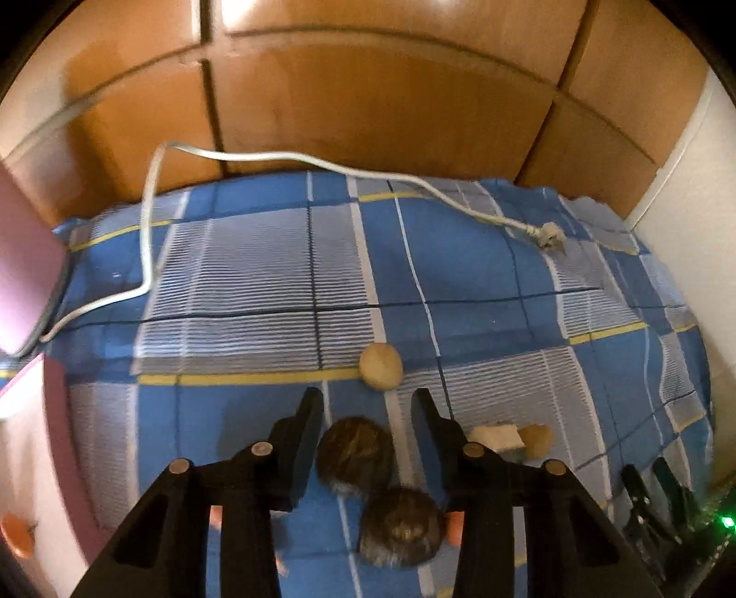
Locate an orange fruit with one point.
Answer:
(16, 534)

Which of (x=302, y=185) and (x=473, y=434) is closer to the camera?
(x=473, y=434)

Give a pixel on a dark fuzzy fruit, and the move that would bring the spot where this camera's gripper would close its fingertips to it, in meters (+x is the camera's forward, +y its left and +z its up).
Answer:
(354, 456), offset (0.001, 0.005, -0.034)

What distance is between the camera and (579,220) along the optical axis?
31.9cm

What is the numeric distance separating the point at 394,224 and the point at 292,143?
14.6cm

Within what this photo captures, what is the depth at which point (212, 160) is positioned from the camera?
0.238 metres

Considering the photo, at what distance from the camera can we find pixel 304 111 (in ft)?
0.722

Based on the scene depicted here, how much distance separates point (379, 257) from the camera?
220 millimetres

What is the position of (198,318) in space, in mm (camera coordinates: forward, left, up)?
(172, 117, 2)

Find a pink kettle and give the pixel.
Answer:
(23,276)

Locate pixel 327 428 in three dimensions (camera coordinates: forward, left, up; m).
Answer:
(0.155, 0.022, -0.062)

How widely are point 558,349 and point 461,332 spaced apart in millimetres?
98

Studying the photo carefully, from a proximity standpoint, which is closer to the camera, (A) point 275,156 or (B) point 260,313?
(B) point 260,313

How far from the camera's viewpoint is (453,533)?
0.112 meters

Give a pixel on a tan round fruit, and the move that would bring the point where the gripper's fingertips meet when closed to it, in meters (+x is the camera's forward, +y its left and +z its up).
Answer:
(381, 367), offset (0.030, -0.009, 0.008)

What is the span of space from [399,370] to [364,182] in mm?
182

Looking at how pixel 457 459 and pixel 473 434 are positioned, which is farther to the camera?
pixel 473 434

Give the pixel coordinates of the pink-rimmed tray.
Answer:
[51, 414]

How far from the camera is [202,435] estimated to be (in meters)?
0.137

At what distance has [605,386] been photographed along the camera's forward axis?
0.623ft

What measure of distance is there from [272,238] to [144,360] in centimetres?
13.9

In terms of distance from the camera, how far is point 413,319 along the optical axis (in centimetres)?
19.8
